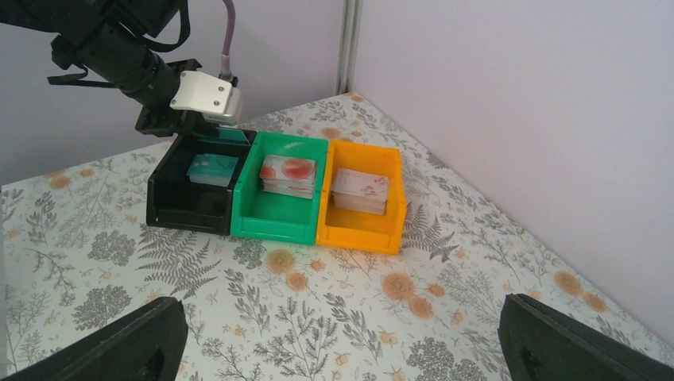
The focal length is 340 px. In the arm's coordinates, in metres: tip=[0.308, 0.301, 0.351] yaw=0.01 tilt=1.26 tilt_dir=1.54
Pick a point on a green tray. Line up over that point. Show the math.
Green tray: pixel (274, 225)
Going straight down, the gripper lands: below the image
Error right in the image ~ -0.068 m
Error up in the image ~ 0.272 m
Image right, in the arm's axes = (cos(yaw), sin(yaw)) = (cos(0.01), sin(0.01)) = (1.000, 0.010)
Image up, in the arm's axes = (-sin(yaw), cos(yaw)) = (-0.010, 1.000)
Move = error right * image right + error up * image up = -0.068 * (1.000, 0.010) + 0.272 * (-0.010, 1.000) = (-0.071, 0.271) m
Goal = tip + move = (0.308, 0.301) + (-0.071, 0.271) = (0.237, 0.572) m
Distance to move = sqrt((-0.071)**2 + 0.271**2) = 0.280 m
Lined up to begin with (within 0.02 m)? 0.280 >= 0.02, so no
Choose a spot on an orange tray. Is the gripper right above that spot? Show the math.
Orange tray: pixel (352, 232)
Going straight down, the gripper lands: below the image
Error right in the image ~ 0.042 m
Error up in the image ~ 0.268 m
Image right, in the arm's axes = (cos(yaw), sin(yaw)) = (cos(0.01), sin(0.01)) = (1.000, 0.010)
Image up, in the arm's axes = (-sin(yaw), cos(yaw)) = (-0.010, 1.000)
Move = error right * image right + error up * image up = 0.042 * (1.000, 0.010) + 0.268 * (-0.010, 1.000) = (0.039, 0.268) m
Goal = tip + move = (0.308, 0.301) + (0.039, 0.268) = (0.347, 0.569) m
Distance to move = sqrt(0.039**2 + 0.268**2) = 0.271 m
Lined up (within 0.02 m)? 0.271 >= 0.02, so no
